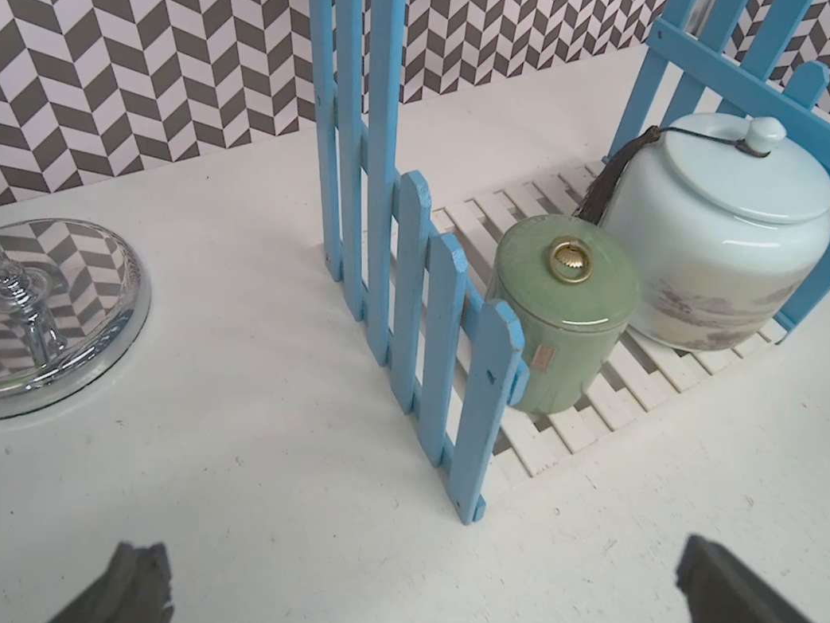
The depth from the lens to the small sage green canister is 29.1 centimeters.
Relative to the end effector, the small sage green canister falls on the right.
